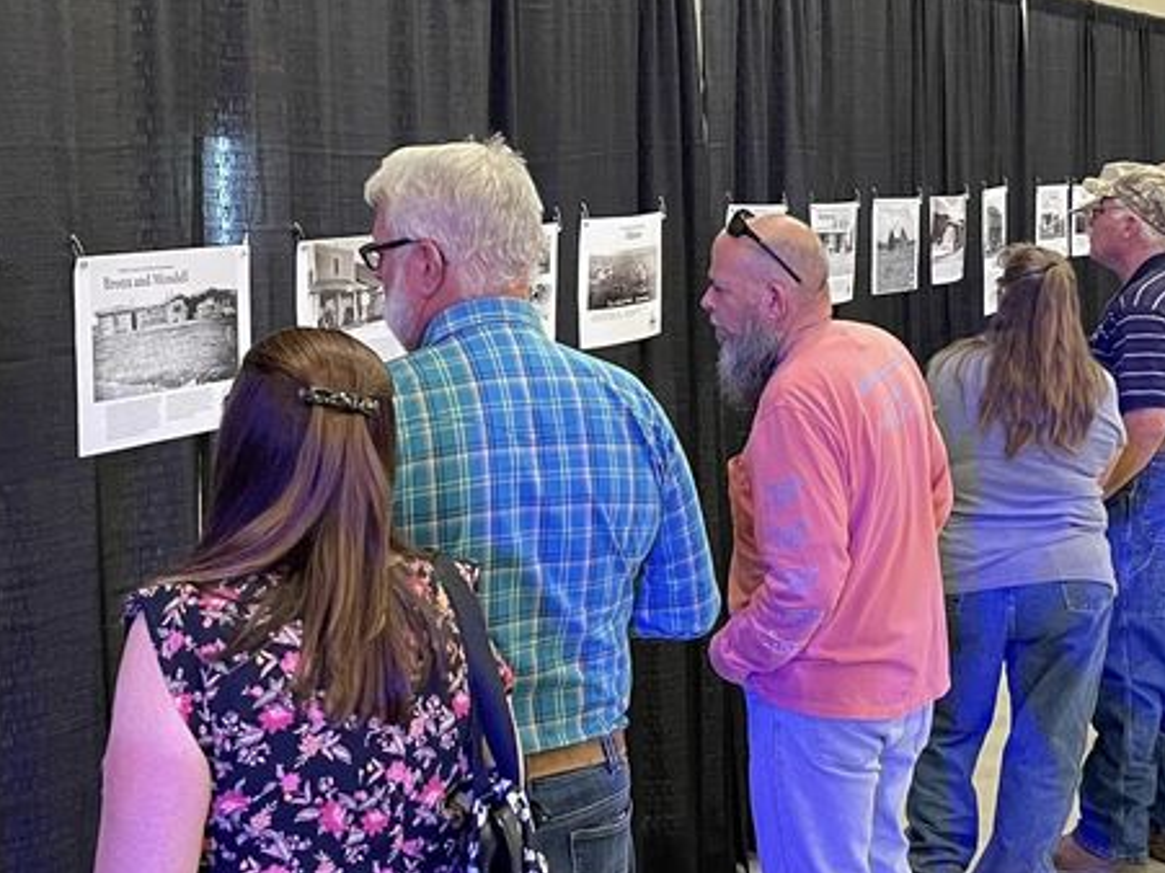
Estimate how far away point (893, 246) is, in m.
4.957
